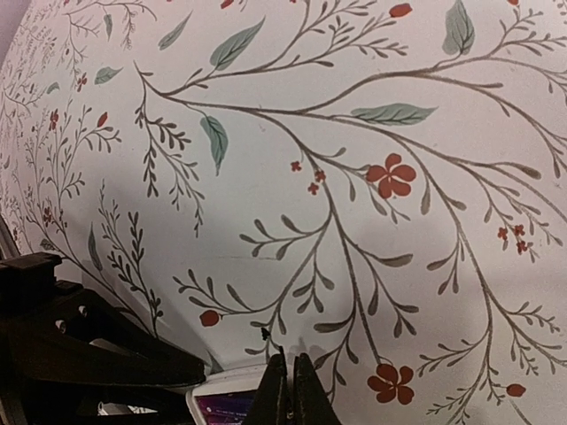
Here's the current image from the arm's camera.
1. Need depth of the spot at (73, 375) from the camera.
[1] 179 mm
[2] 83 mm
[2]
2. Need depth of the spot at (206, 207) from the camera.
[1] 122 mm
[2] 60 mm
[1]
3. Need depth of the spot at (389, 253) from the camera.
[1] 95 mm
[2] 59 mm
[1]
